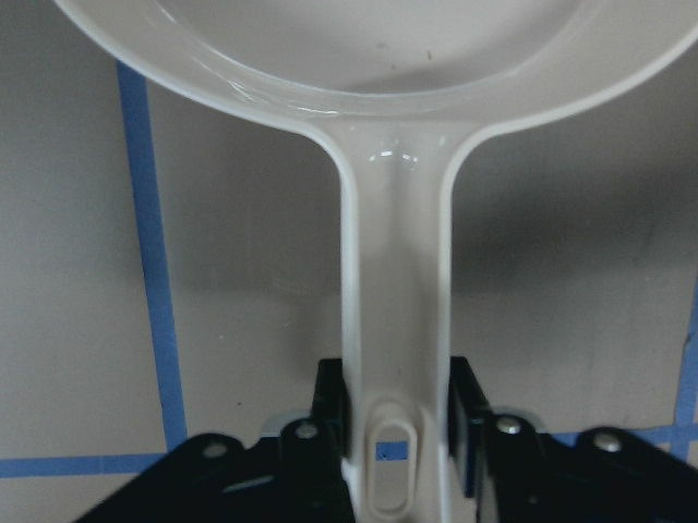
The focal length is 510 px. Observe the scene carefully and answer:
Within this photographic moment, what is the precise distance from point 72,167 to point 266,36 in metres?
0.090

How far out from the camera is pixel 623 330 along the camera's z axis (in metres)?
0.225

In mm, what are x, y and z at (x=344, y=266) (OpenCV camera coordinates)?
(-4, 2, 152)

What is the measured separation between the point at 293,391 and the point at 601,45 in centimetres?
18.0

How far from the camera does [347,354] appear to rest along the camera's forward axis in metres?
0.149

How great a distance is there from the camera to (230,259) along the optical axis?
0.208 m

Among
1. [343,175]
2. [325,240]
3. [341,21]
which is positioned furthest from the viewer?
[325,240]

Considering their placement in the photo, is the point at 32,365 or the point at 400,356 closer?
the point at 400,356

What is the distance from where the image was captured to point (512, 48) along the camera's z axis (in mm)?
192

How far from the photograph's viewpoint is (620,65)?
0.158 m

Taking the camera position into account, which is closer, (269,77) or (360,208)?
(360,208)

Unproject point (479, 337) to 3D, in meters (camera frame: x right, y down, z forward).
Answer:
(0.053, 0.034, 0.222)

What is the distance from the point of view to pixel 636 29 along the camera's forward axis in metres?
0.167

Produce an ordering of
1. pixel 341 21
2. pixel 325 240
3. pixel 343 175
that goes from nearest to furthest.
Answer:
1. pixel 343 175
2. pixel 341 21
3. pixel 325 240

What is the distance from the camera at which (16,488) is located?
229 mm

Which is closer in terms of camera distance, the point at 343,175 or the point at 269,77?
the point at 343,175

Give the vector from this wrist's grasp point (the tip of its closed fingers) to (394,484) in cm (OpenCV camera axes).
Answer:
(0.5, 6.5, 7.7)

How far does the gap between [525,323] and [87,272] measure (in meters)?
0.184

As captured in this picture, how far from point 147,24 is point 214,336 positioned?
121 mm

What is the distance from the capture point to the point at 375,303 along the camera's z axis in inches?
6.04

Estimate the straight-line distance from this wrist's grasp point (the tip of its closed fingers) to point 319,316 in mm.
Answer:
65

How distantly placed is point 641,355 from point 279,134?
0.608 ft

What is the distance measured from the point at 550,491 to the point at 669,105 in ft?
0.594

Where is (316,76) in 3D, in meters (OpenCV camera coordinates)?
(-0.016, -0.069, 0.192)

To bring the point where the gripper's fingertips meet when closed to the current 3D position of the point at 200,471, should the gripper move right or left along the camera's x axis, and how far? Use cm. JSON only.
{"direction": "left", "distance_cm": 4.1}

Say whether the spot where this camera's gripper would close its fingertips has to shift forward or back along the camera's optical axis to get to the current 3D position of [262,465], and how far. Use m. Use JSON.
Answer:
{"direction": "back", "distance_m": 0.057}

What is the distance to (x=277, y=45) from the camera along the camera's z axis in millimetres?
187
